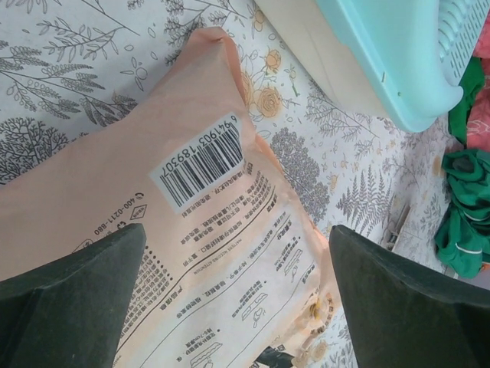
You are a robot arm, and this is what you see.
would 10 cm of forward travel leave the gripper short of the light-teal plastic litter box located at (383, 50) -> Yes.
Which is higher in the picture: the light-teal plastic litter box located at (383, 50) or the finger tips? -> The light-teal plastic litter box located at (383, 50).
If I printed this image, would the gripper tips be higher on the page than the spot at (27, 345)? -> Yes.
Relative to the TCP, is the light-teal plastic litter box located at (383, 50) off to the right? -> Yes.
